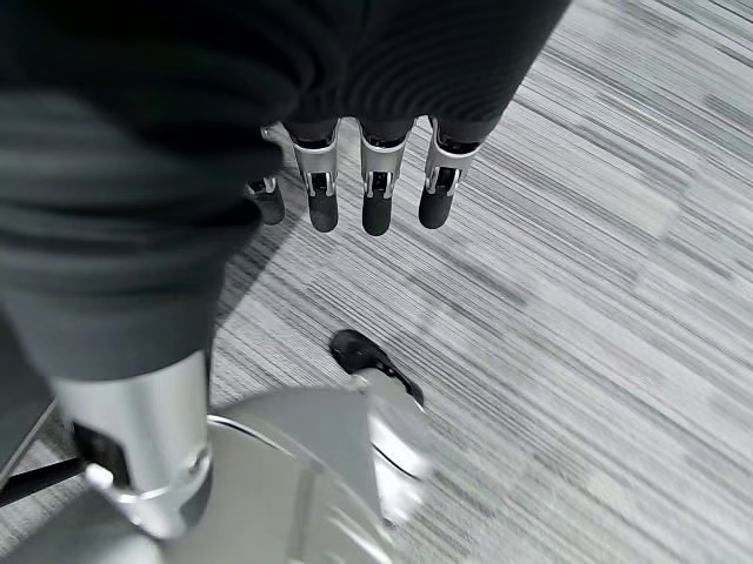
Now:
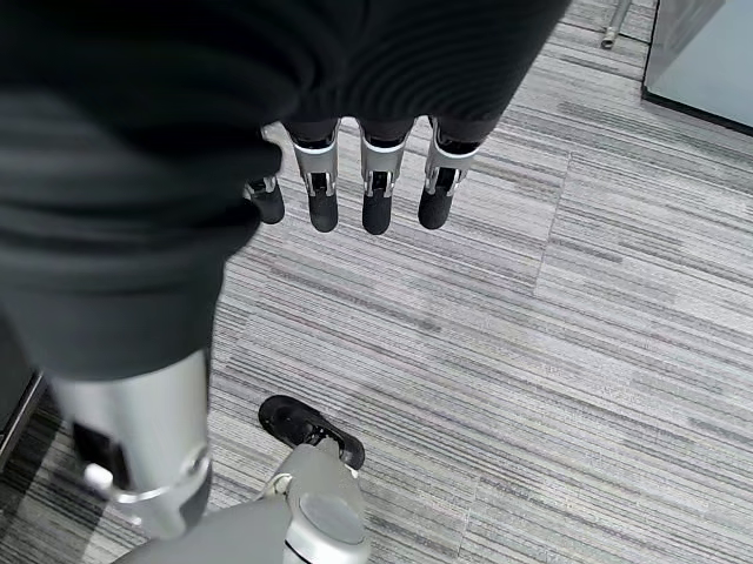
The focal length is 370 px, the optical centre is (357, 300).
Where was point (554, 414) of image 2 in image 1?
[622, 413]
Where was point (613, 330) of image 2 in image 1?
[705, 347]
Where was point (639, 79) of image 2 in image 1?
out of view
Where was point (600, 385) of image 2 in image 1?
[676, 397]
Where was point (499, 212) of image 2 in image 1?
[618, 198]
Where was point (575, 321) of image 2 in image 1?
[669, 329]
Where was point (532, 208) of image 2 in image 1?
[654, 203]
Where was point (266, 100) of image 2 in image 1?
on the gripper
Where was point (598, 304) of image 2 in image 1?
[696, 317]
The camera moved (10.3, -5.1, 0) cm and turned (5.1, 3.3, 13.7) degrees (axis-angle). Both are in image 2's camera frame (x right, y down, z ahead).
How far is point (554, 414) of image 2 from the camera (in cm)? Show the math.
Same point in image 1: (622, 413)
Lens distortion: small
Without the rotation = (622, 413) rotated by (-5.1, -3.3, -13.7) degrees = (619, 381)
Disparity in x = 619 - 554 = 65 px
Pixels from centre = 619 - 357 = 262 px
Depth = (focal length · move right - pixels from centre · move ahead) / disparity = (370 · 10.3 - 262 · 0) / 65 = (3811 - 0) / 65 = 3811 / 65 = 58.6 cm
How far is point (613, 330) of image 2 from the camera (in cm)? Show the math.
Same point in image 1: (705, 347)
Lens distortion: small
Without the rotation = (705, 347) rotated by (-5.1, -3.3, -13.7) degrees = (674, 299)
Disparity in x = 674 - 613 = 61 px
Pixels from centre = 674 - 357 = 317 px
Depth = (focal length · move right - pixels from centre · move ahead) / disparity = (370 · 10.3 - 317 · 0) / 61 = (3811 - 0) / 61 = 3811 / 61 = 62.5 cm
